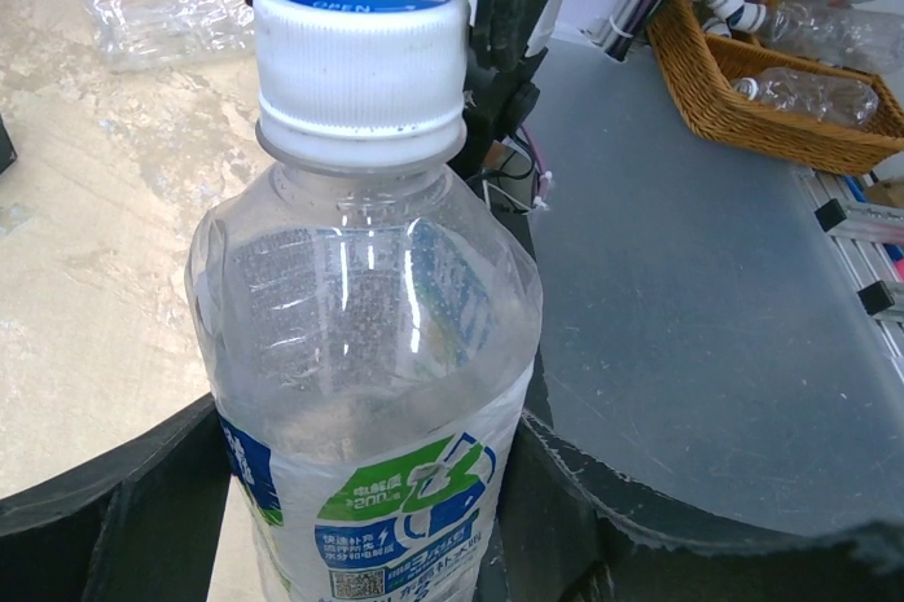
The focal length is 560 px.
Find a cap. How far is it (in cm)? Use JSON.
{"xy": [359, 58], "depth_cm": 6.9}
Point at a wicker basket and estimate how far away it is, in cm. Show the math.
Pixel: (702, 58)
Opposite edges: (655, 52), (900, 151)
Span in pixels = √((900 - 655)² + (151 - 52)²) = 264 px
Actual span ≈ 31.1 cm
Distance from the camera = focal length · actual span / span in pixels = 560 · 31.1 / 264 = 66.0 cm
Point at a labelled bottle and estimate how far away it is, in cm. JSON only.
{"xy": [836, 100], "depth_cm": 68.7}
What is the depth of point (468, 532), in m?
0.122
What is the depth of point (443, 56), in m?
0.073
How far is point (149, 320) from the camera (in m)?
0.383
